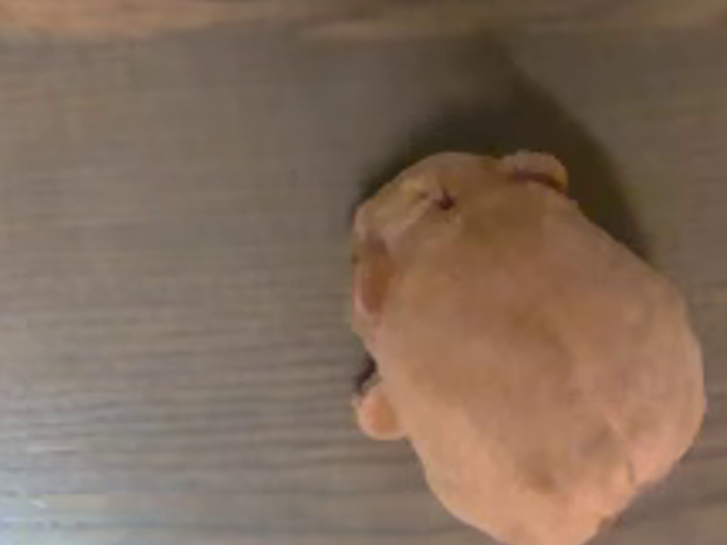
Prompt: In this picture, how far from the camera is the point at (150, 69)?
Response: 0.357 metres

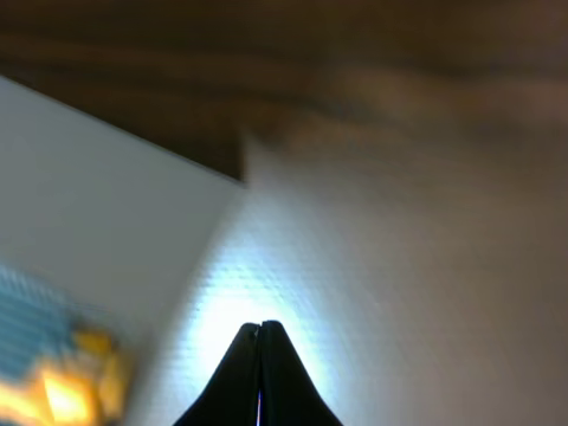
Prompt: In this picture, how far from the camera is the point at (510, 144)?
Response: 0.146 metres

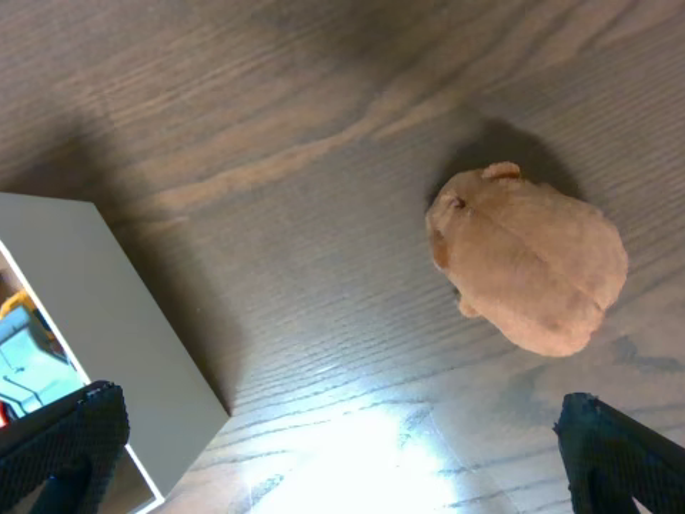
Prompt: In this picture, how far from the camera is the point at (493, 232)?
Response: 0.233 metres

